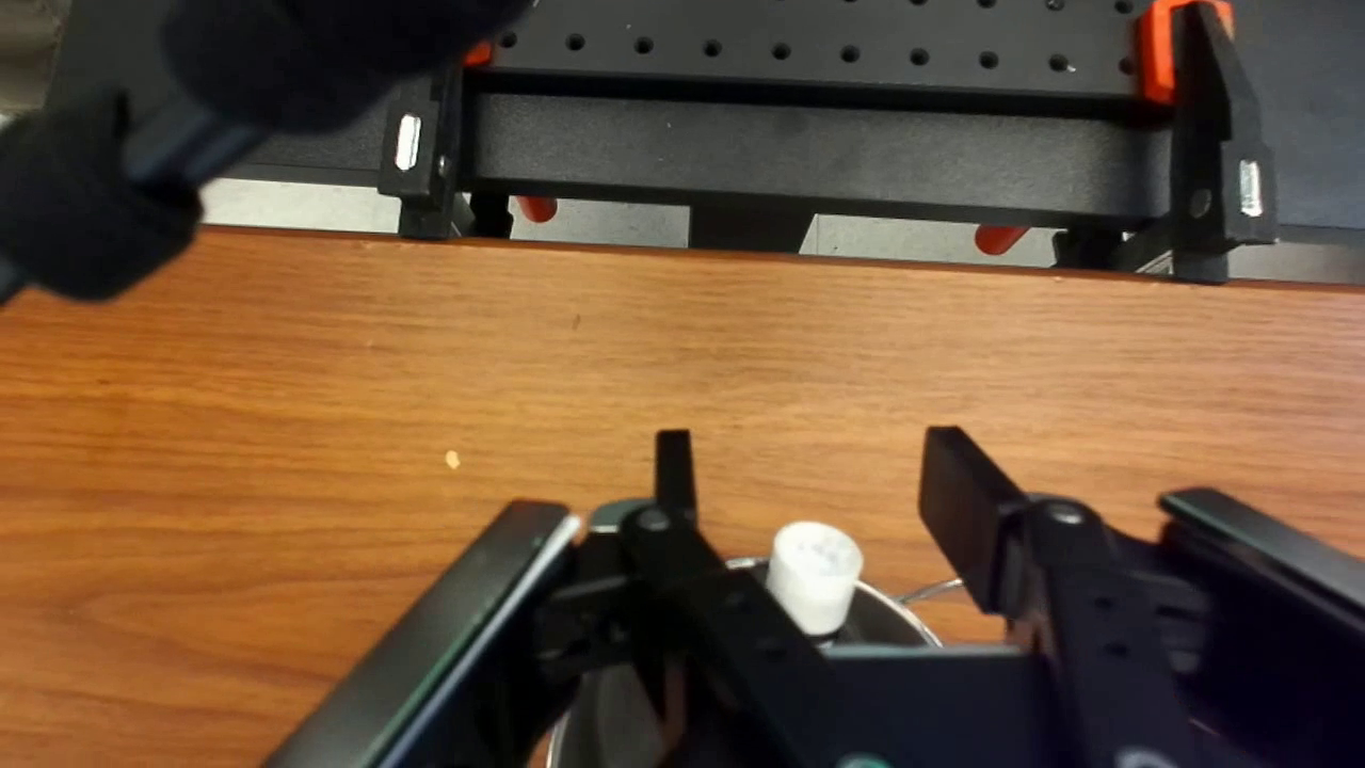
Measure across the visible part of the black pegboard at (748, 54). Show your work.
Actual span ≈ 23.6 cm
Edge pixels: (495, 54), (1135, 54)
Apparent span = 1135 - 495 = 640 px
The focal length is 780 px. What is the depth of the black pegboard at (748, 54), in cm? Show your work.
Depth = focal length · actual span / apparent span = 780 · 23.6 / 640 = 28.8 cm
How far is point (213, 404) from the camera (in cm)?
25.6
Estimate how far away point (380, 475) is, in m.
0.252
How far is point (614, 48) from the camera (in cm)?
28.9
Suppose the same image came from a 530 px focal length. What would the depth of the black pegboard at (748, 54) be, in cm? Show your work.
Depth = focal length · actual span / apparent span = 530 · 23.6 / 640 = 19.5 cm
